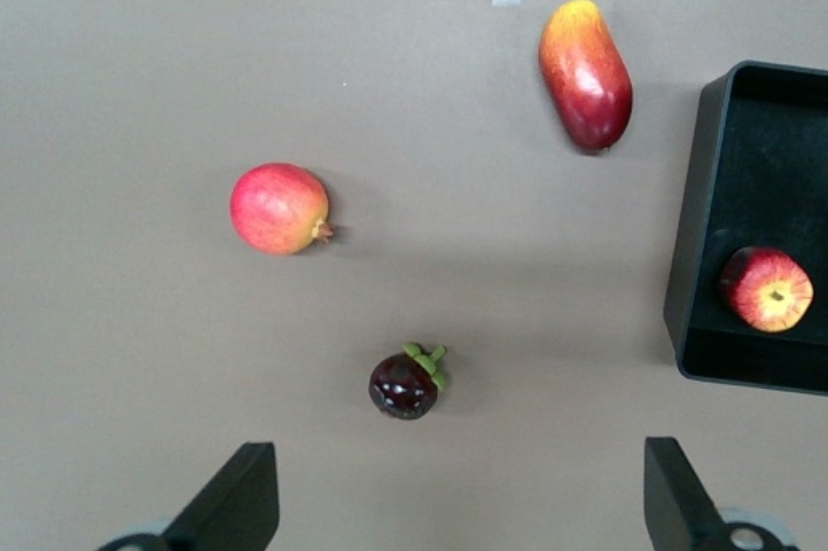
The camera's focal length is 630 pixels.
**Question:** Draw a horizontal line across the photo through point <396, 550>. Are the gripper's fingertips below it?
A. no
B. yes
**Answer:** A.

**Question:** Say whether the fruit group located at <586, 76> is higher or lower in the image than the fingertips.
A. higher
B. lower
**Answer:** A.

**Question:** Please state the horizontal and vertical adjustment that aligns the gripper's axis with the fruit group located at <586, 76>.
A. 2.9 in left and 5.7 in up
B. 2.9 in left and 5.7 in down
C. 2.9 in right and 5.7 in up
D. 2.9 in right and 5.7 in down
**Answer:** C.

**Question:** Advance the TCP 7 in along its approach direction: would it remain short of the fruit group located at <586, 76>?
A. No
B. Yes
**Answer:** B.

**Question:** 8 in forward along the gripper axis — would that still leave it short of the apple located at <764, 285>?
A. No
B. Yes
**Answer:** B.

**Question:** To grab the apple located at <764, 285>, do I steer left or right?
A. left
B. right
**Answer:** B.

